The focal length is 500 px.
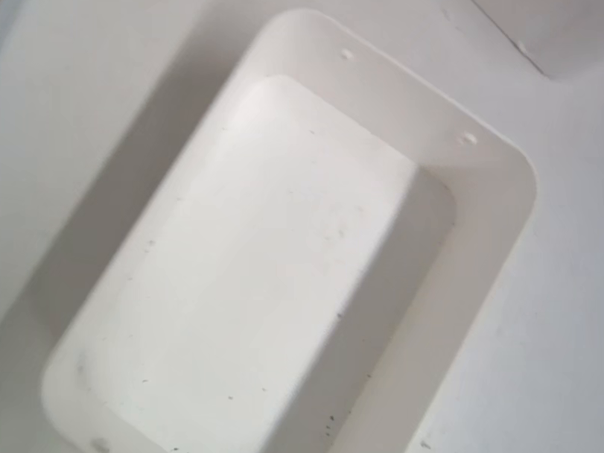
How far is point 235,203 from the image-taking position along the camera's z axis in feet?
0.810

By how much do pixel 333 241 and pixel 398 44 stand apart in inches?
4.14

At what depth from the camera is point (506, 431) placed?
264 millimetres

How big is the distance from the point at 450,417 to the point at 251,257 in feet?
0.390

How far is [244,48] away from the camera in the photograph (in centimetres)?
25.7

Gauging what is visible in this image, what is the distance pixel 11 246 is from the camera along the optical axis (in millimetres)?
219

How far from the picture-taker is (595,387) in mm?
278

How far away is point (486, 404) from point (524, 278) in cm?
6.2

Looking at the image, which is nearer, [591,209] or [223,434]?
[223,434]

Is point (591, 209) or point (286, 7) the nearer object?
point (286, 7)

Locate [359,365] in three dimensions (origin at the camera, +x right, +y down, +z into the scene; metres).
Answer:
(0.025, 0.062, 0.252)

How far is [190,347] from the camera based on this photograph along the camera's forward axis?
23.4 cm

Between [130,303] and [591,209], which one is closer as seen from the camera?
[130,303]

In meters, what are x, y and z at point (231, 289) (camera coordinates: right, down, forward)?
(-0.036, 0.029, 0.242)

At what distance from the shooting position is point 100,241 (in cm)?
23.0

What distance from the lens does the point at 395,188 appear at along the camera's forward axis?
0.267 meters

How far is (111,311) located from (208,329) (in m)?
0.047

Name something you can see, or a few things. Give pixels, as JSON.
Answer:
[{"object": "box", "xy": [477, 255]}]
